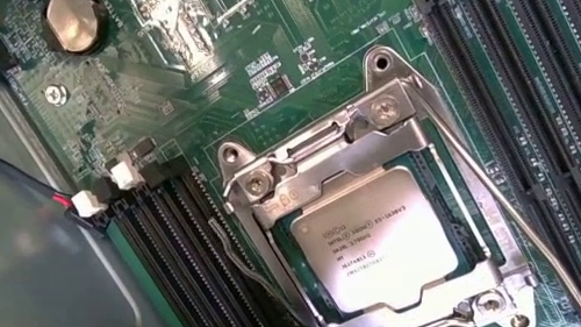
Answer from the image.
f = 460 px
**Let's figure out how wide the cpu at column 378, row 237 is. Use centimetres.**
4.3 cm.

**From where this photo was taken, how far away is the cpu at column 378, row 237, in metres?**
0.147 m.

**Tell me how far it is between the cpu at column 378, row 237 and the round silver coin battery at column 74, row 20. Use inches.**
4.9 in.

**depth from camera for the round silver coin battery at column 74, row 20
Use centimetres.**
15.4 cm.

